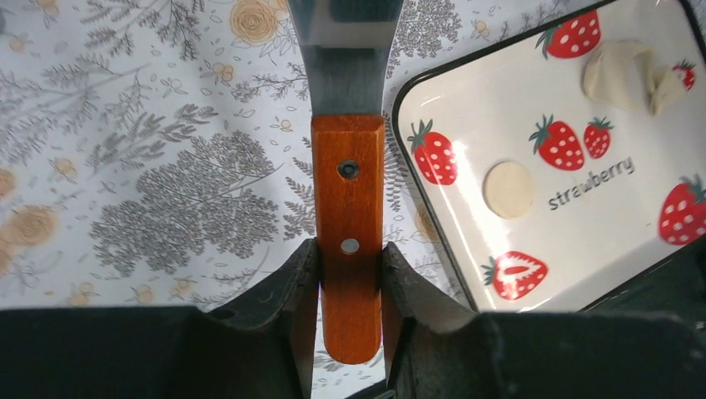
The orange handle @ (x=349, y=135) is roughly 2 centimeters across.
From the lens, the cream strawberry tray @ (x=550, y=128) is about 35 centimeters away.
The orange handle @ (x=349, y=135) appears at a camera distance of 11 centimeters.
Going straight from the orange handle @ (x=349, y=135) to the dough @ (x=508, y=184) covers 27 centimeters.
